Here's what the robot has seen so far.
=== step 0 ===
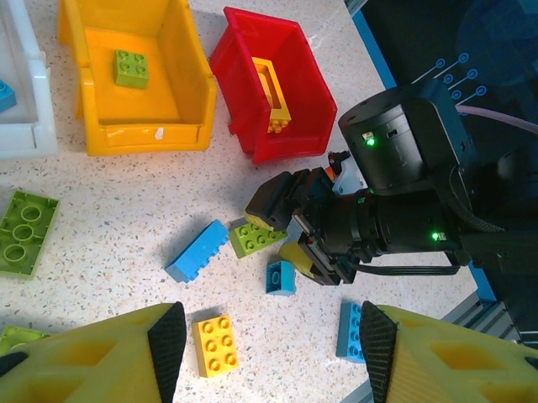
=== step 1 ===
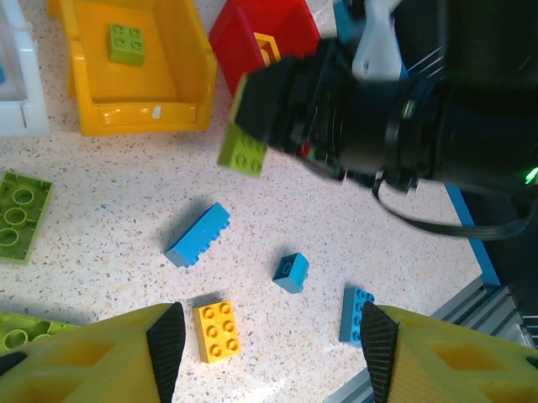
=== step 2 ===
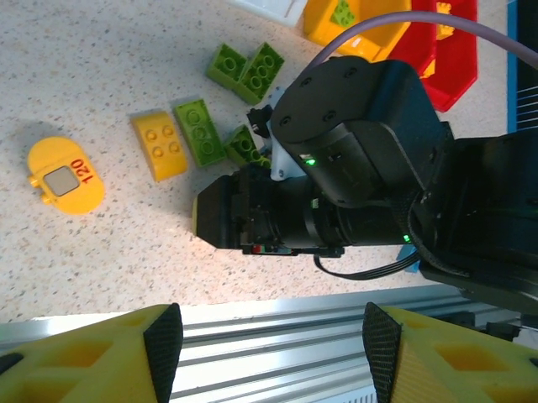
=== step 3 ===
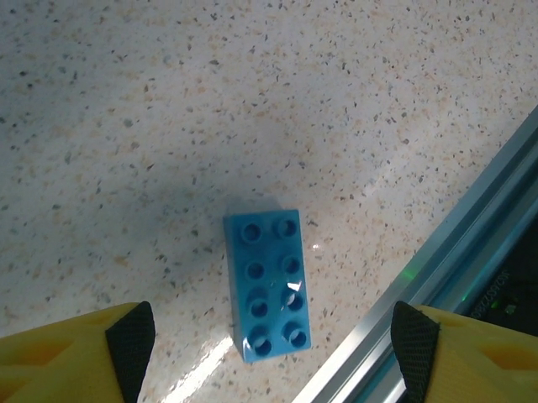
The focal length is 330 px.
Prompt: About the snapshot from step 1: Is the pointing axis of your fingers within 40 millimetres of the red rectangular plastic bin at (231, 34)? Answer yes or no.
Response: no

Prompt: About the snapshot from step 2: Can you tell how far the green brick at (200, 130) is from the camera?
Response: 330 millimetres

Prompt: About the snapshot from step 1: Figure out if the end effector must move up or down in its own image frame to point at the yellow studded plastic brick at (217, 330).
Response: down

